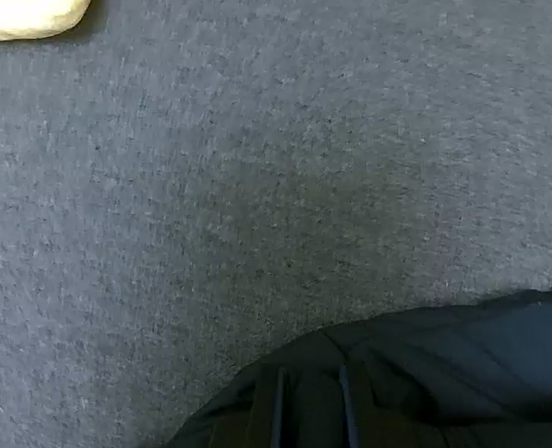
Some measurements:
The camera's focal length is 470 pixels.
The depth at pixel 430,322 is thirteen centimetres.
Looking through the camera, pixel 198,74 is about sixteen centimetres away.
Judging by eye, pixel 313,254 is fourteen centimetres from the camera.
The range from the camera to pixel 243,47 is seventeen centimetres.
